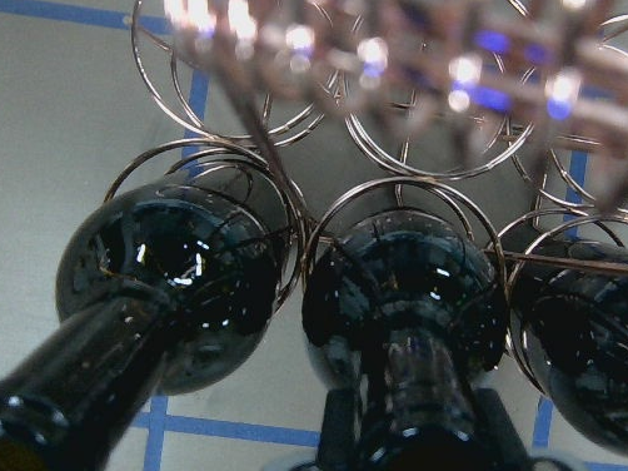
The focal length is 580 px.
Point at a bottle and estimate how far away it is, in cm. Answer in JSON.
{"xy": [404, 305], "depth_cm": 17.5}
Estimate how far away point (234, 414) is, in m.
0.35
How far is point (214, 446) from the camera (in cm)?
35.4
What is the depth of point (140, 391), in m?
0.14
